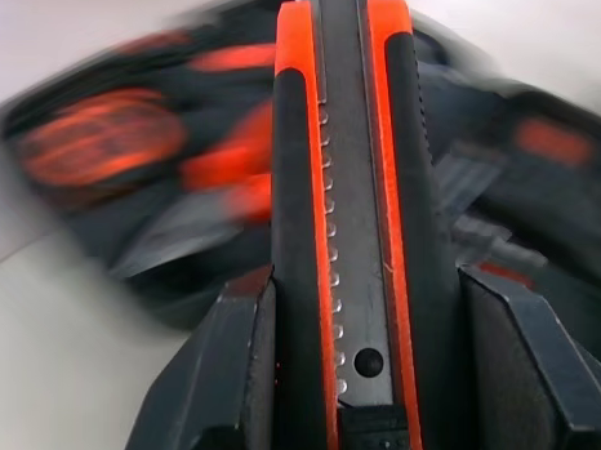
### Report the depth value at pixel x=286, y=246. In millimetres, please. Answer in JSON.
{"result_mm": 90}

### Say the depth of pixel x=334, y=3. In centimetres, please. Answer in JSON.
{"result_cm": 11.6}

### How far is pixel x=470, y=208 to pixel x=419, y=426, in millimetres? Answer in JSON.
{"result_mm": 171}

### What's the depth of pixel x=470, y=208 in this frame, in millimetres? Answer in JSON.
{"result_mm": 230}

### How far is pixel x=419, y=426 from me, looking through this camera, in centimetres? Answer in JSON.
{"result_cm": 7.5}

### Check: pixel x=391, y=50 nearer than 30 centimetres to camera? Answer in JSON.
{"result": true}

